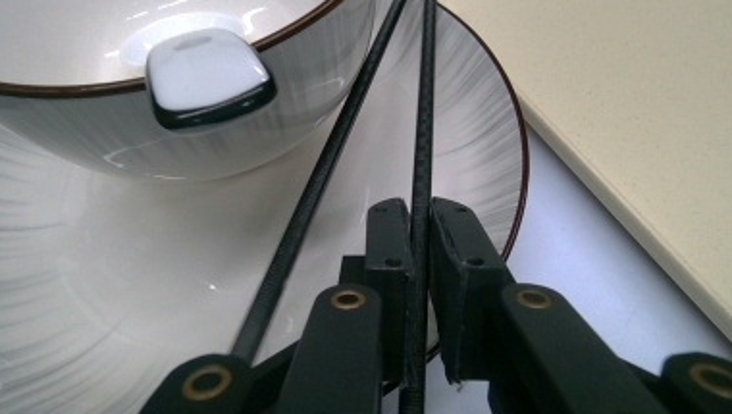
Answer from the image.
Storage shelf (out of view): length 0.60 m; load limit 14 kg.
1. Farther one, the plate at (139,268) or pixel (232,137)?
plate at (139,268)
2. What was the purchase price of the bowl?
Cannot be determined from the photo
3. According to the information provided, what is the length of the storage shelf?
0.60 m
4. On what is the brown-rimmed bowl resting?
On a plate
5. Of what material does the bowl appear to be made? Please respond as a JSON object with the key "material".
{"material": "ceramic"}
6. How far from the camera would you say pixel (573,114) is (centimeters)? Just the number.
16.4
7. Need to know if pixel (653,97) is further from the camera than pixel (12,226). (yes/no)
yes
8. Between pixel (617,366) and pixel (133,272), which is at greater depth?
pixel (133,272)
